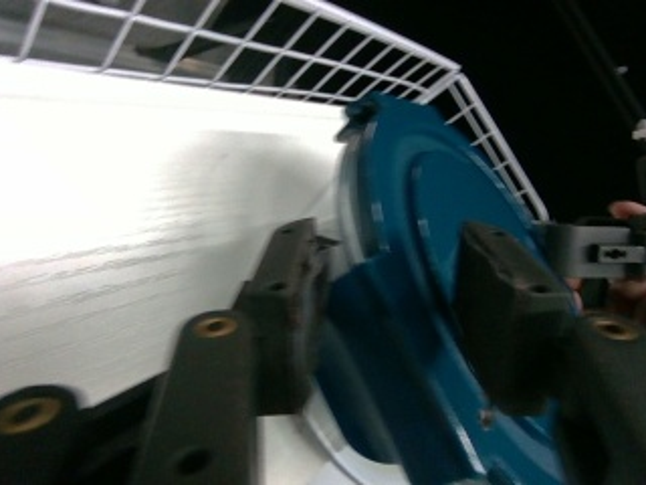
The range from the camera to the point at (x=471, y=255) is 9.1 centimetres.
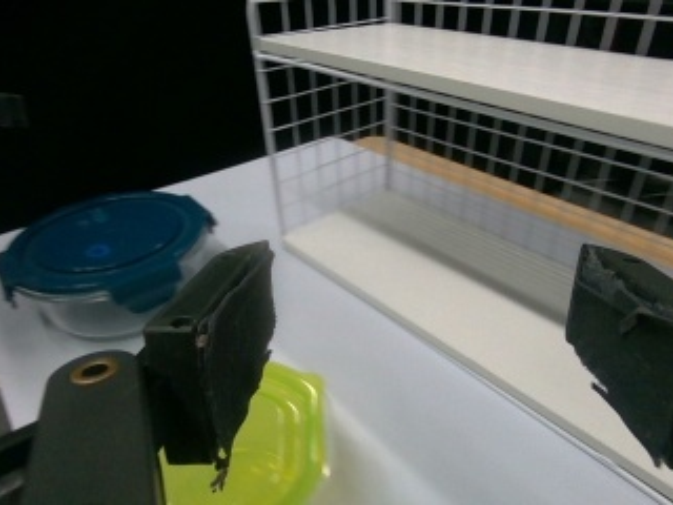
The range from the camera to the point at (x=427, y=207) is 50.6 centimetres.
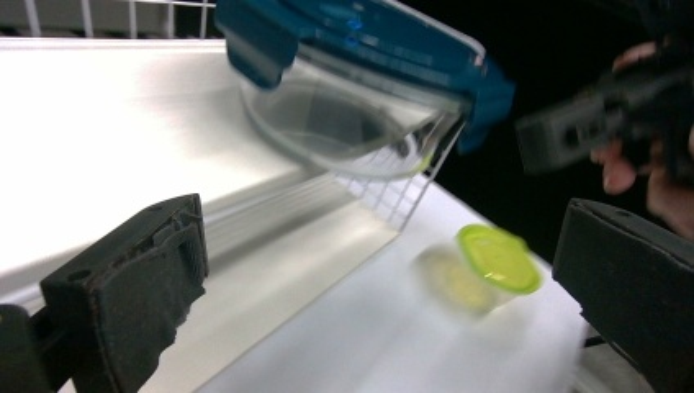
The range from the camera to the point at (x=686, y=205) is 19.7 centimetres.
